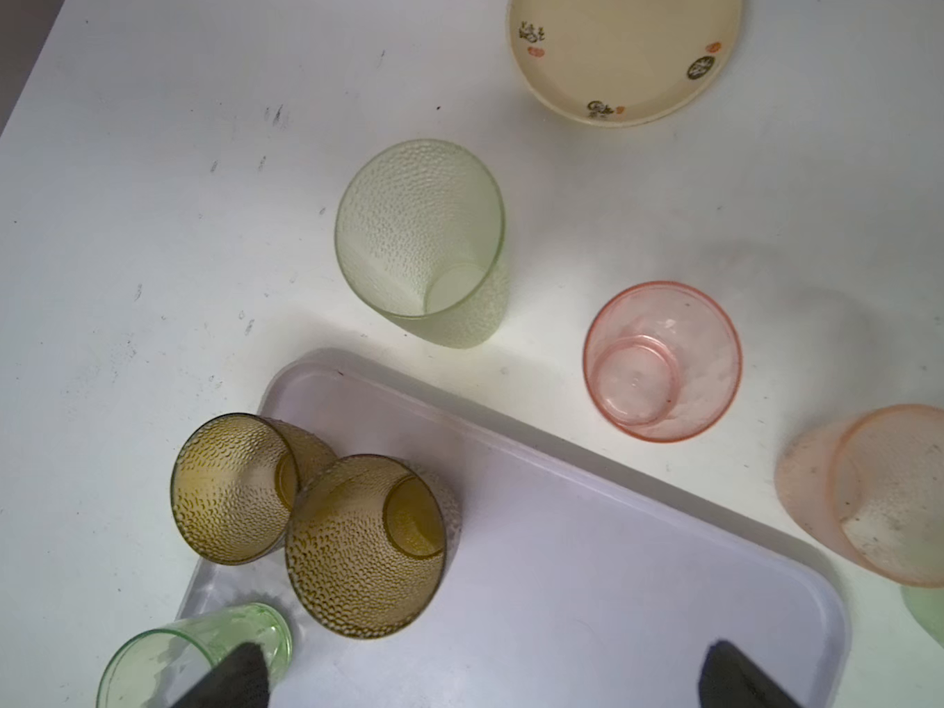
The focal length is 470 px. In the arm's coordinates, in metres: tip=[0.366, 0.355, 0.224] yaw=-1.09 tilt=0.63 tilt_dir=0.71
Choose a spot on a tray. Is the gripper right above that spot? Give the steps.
Tray: at (614, 567)
Where the gripper would land: (540, 537)
Gap right in the image ≈ 0.045 m
Gap up in the image ≈ -0.016 m
Image right, in the arm's axes = (cos(yaw), sin(yaw)) = (cos(-1.09), sin(-1.09)) = (0.462, -0.887)
Image up, in the arm's axes = (-sin(yaw), cos(yaw)) = (0.887, 0.462)
Move = gap right * image right + gap up * image up = 0.045 * (0.462, -0.887) + (-0.016) * (0.887, 0.462) = (0.007, -0.047) m
New position = tip + move = (0.366, 0.355) + (0.007, -0.047) = (0.373, 0.308) m
Length of the move = sqrt(0.007^2 + (-0.047)^2) = 0.048 m
Lined up (within 0.02 m)? 0.048 >= 0.02, so no
